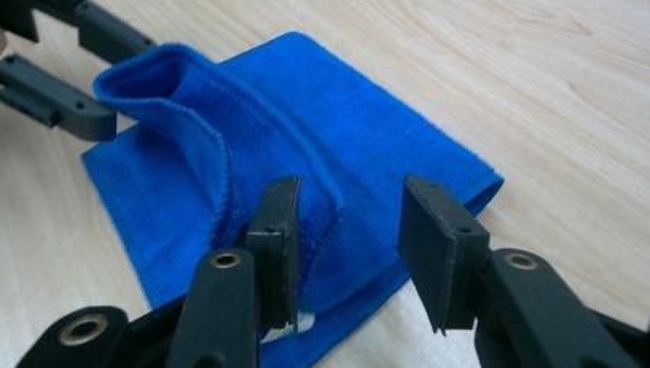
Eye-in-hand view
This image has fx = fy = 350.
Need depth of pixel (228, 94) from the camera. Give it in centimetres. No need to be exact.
14 cm
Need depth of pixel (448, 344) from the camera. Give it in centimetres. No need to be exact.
13 cm
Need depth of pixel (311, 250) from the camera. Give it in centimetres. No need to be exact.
10 cm
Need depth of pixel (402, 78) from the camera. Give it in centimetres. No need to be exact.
21 cm
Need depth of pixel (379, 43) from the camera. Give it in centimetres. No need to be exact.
23 cm
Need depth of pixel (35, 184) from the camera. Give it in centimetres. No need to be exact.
19 cm
